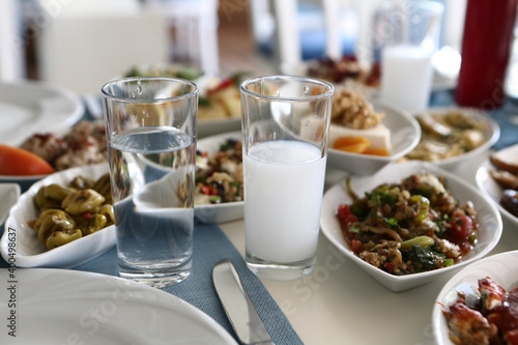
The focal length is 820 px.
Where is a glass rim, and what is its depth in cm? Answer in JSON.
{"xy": [149, 79], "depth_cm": 57.9}
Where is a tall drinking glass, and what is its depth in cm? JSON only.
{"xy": [151, 175], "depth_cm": 54.8}
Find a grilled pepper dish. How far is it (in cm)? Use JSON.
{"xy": [409, 225], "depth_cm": 60.4}
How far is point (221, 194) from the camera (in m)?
0.654
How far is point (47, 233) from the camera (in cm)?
58.4
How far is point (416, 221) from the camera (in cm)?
60.1
